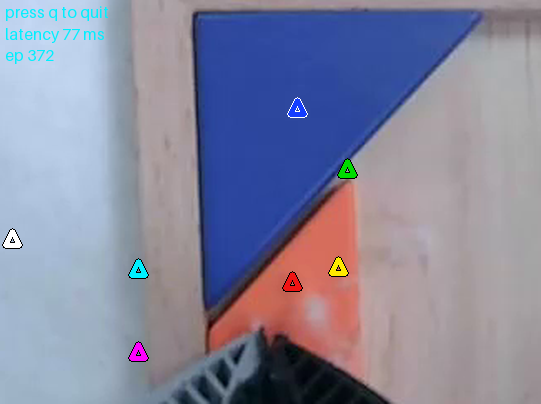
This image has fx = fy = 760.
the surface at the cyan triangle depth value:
4.9 inches
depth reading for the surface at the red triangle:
4.7 inches
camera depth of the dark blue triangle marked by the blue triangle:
4.5 inches
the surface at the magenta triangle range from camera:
4.9 inches
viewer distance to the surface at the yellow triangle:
4.7 inches
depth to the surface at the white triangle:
4.8 inches
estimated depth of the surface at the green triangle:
4.8 inches
